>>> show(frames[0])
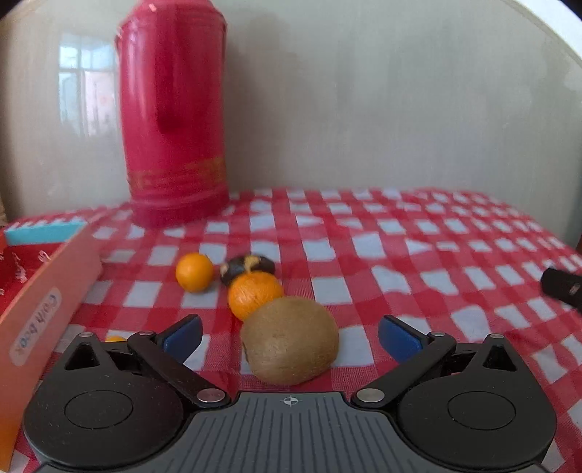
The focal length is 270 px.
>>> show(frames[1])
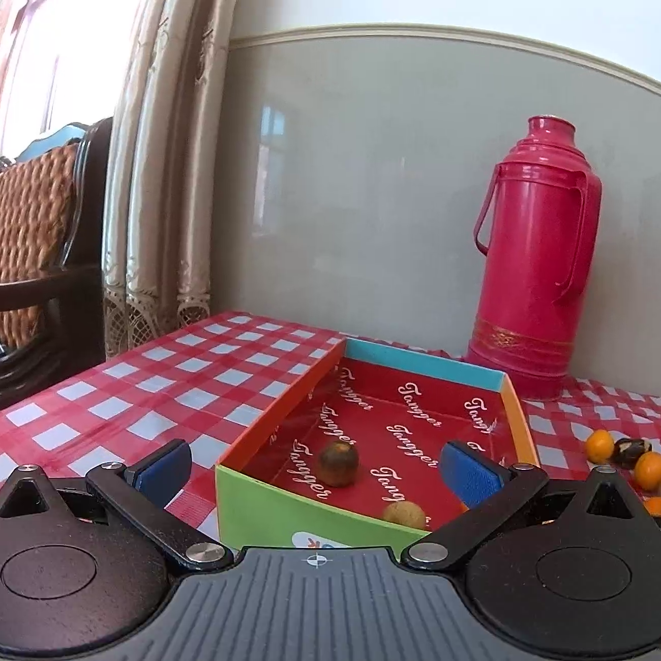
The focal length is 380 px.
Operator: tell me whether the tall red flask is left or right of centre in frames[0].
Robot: left
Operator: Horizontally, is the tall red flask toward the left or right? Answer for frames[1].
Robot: right
